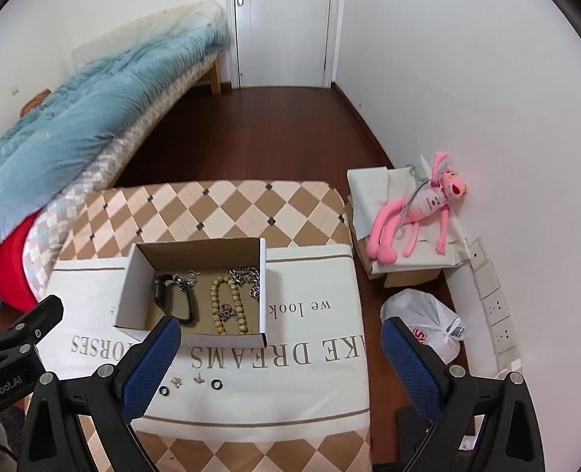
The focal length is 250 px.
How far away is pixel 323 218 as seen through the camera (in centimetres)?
41.4

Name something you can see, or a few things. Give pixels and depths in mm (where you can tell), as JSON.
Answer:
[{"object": "silver chain", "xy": [248, 279]}, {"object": "white plastic bag", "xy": [424, 327], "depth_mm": 573}, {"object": "pink toy", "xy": [420, 213], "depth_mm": 725}, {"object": "black watch", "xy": [174, 296], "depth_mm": 312}]

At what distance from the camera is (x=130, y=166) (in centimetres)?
122.1

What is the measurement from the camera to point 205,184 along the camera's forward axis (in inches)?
17.96

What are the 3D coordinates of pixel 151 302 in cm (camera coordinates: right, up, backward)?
(-19.9, -9.4, -30.2)

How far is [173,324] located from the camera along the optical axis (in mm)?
94

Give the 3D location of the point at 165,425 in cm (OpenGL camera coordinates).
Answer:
(-15.2, -23.0, -20.3)

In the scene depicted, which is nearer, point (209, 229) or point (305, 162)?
point (209, 229)

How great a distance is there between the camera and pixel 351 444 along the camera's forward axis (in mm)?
205

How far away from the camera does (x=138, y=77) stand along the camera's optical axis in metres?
0.630

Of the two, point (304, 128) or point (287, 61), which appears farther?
point (287, 61)

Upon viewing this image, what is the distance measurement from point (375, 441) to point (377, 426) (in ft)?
0.165

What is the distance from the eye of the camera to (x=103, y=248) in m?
0.355

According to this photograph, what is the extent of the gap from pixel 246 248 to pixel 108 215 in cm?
33.4

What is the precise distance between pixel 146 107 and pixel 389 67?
3.810ft

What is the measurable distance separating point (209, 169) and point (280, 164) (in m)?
0.372

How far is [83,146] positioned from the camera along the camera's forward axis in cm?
43.1
